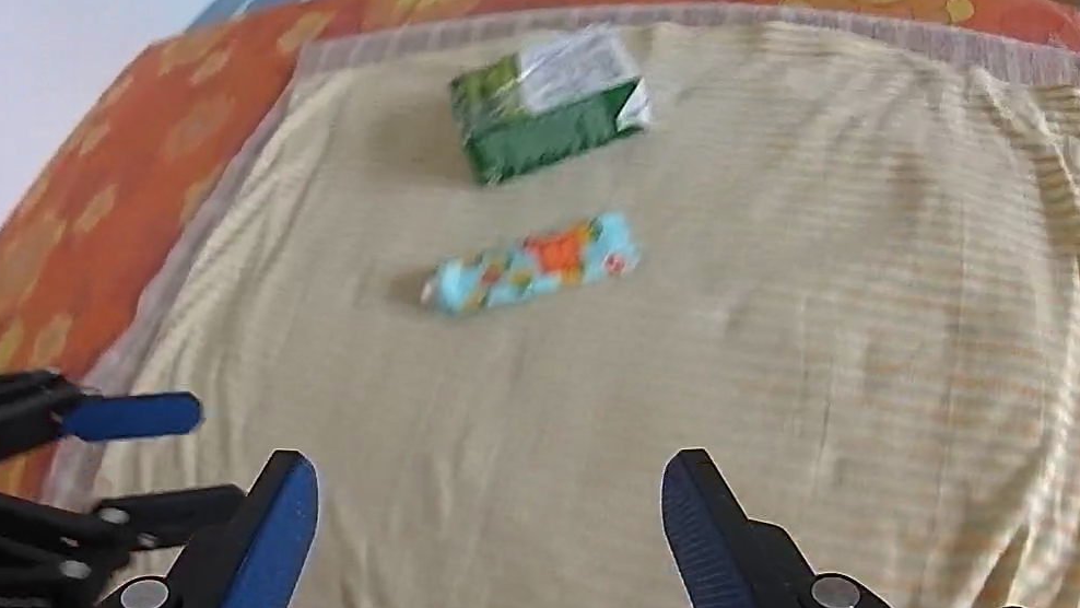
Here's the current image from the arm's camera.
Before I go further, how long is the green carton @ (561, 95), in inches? approx. 4.1 in
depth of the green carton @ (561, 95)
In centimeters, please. approx. 36.1 cm
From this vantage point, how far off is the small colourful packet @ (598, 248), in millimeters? approx. 337 mm
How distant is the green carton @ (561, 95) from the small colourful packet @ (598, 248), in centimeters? approx. 9.1 cm
